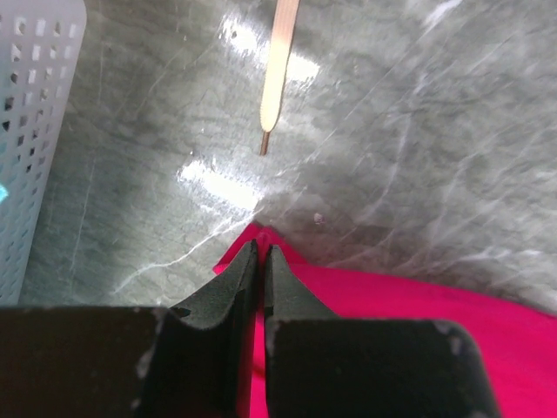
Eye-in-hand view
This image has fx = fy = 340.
depth from camera for point 492,337 It's roughly 218 millimetres from the lens.
Estimate the distance from the camera to point 255,93. It's about 184 millimetres away.
Which one is farther, camera-wise: point 408,133 or point 249,219? Probably point 249,219.
